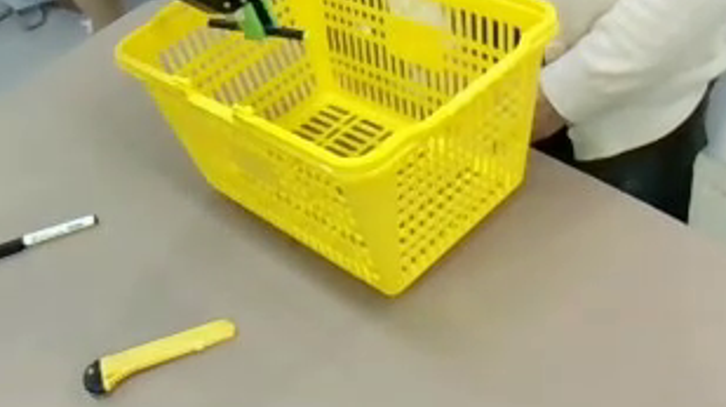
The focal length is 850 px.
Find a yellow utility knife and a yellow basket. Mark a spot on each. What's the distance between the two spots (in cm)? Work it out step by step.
Yellow utility knife: pixel (111, 370), depth ≈ 76.4 cm
Yellow basket: pixel (414, 59), depth ≈ 81.2 cm
Gap across the image ≈ 42.0 cm
Depth gap = 81.2 - 76.4 = 4.8 cm
Straight-line distance = √(gap across the image² + depth gap²) = √(42.0² + 4.8²) = 42.3 cm
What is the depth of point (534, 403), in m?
0.63
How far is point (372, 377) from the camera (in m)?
0.69
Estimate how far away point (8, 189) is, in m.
1.03
